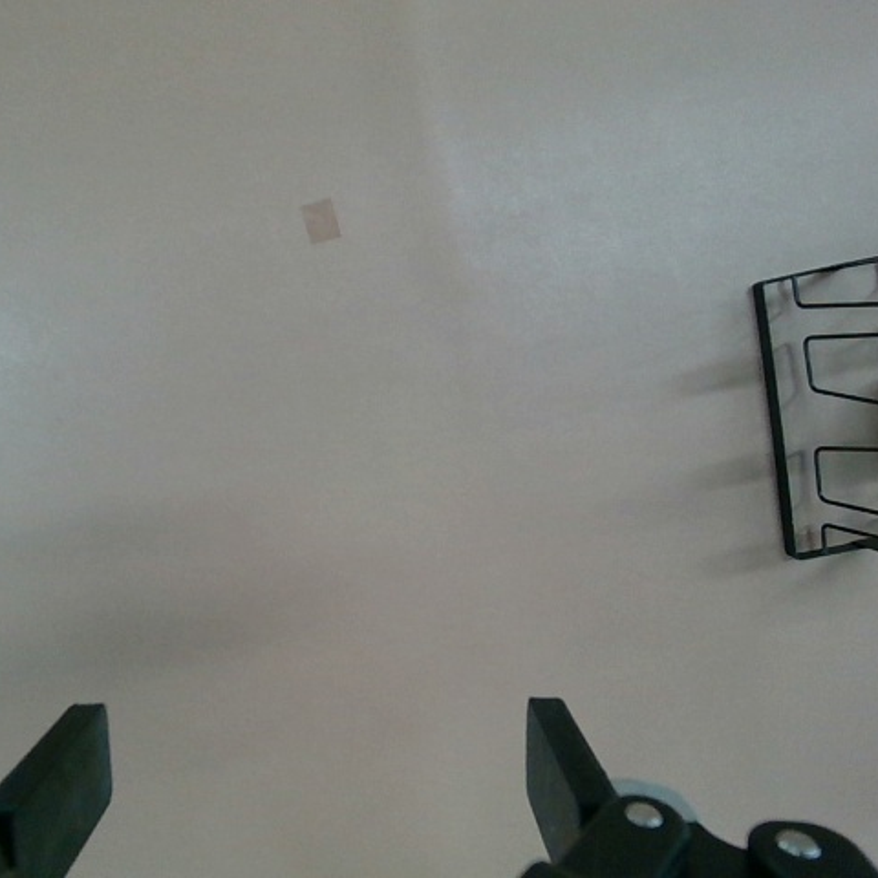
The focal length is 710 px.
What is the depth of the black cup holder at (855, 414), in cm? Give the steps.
Actual size ≈ 23.1 cm
Edges: (848, 262), (848, 551)
Size in the image = 551 − 262 = 289 px
Distance from the camera = focal length × actual size / size in the image = 710 × 23.1 / 289 = 56.8 cm
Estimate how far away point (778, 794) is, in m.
0.60
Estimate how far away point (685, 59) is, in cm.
52.6
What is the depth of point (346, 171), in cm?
53.0
